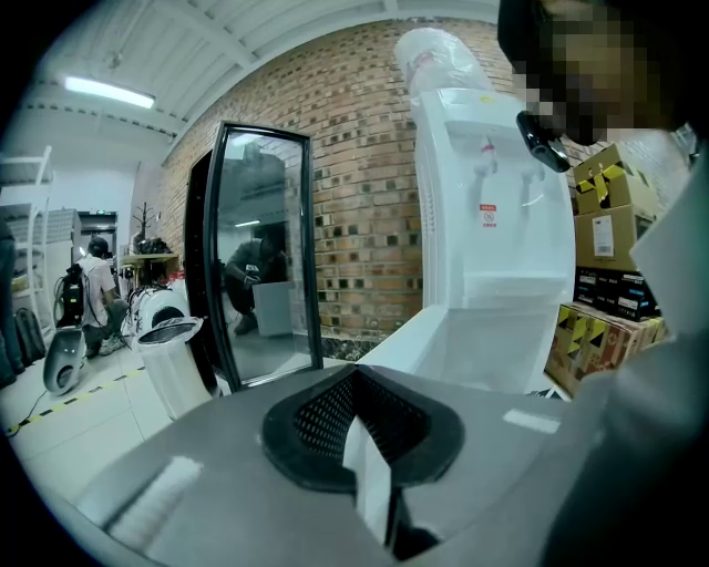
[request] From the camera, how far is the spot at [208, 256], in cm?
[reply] 41.8
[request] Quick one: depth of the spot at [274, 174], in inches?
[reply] 21.0
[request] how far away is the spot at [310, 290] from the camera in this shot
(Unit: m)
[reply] 0.626
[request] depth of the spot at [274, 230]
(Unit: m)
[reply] 0.562
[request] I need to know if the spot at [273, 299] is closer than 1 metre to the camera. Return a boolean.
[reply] True
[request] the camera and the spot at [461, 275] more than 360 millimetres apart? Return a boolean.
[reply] False
